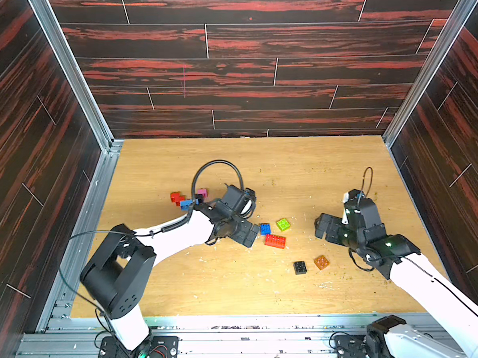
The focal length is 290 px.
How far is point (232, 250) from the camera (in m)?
0.934
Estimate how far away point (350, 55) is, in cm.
94.8
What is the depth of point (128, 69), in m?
0.986
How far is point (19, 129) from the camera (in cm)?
76.1
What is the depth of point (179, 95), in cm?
106.2
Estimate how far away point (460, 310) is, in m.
0.457
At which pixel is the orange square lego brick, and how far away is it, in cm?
(320, 262), 89.0 cm
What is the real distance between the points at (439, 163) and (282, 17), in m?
0.679
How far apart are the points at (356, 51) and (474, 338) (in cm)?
81.5
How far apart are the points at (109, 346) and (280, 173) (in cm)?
75.8
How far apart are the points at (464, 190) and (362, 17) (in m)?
0.579
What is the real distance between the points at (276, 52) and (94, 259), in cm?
78.2
